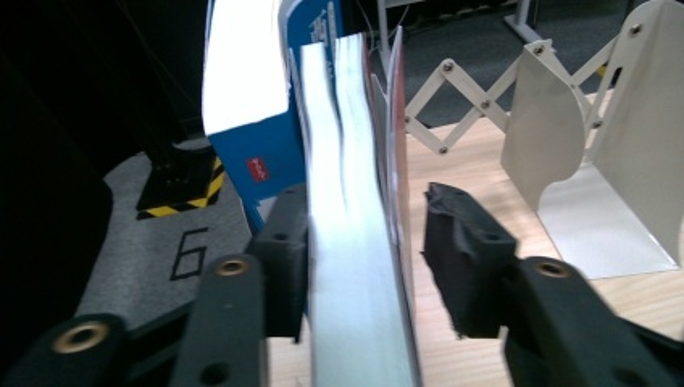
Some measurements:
point (523, 276) camera range (cm) = 7
point (650, 34) depth from viewpoint (cm) = 28
point (625, 300) farther than point (266, 247) by (cm) = 20
depth separation point (216, 65) to point (47, 152) (cm) = 91
depth at point (79, 279) (cm) = 112
measured distance point (47, 152) to point (79, 279) (cm) = 41
